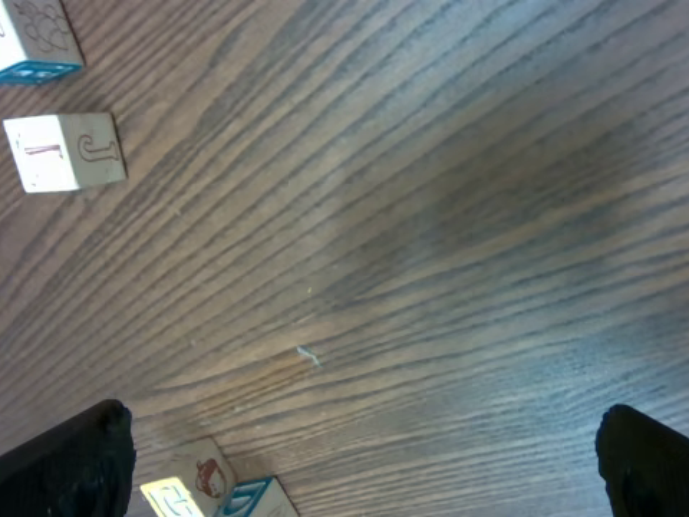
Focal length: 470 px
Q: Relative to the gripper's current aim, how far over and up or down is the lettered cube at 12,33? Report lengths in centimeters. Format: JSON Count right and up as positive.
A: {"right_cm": -14.1, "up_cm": 7.5}
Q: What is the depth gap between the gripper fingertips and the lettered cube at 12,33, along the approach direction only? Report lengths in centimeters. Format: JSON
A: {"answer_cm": 12.4}
